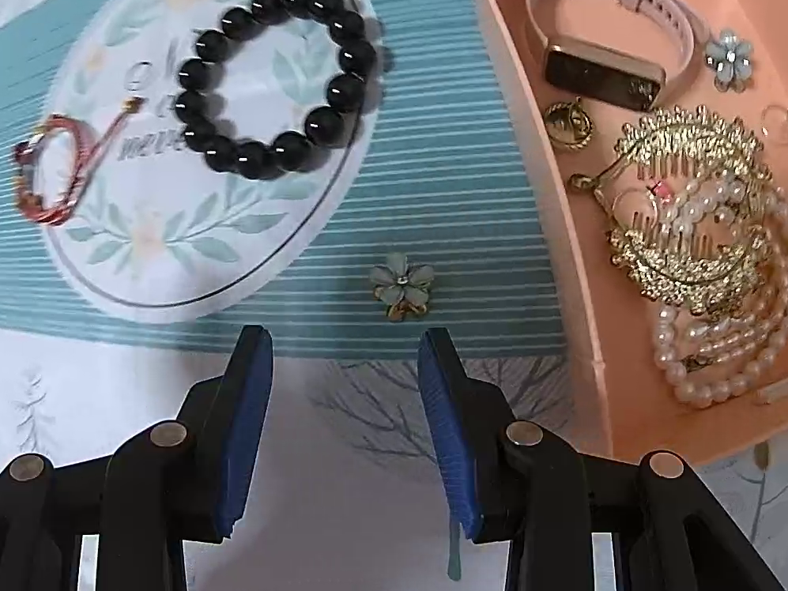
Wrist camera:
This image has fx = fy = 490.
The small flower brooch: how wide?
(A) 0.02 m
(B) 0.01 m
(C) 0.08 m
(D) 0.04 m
A

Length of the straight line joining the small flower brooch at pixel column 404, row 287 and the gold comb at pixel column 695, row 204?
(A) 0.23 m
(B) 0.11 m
B

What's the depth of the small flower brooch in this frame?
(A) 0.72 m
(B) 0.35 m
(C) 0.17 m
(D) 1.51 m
C

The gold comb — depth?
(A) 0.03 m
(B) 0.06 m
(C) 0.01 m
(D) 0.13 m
D

